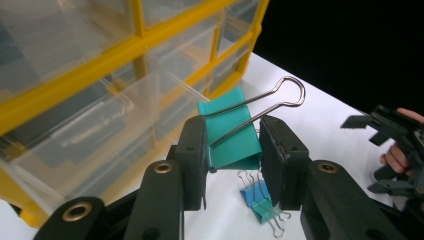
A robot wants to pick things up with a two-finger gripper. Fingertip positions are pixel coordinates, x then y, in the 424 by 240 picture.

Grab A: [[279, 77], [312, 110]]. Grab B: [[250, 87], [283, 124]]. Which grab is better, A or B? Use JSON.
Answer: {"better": "A", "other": "blocked"}

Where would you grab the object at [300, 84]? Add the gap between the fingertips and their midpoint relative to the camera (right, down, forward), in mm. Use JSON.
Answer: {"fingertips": [[271, 79], [304, 113]], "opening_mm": 45, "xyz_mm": [68, -22, 198]}

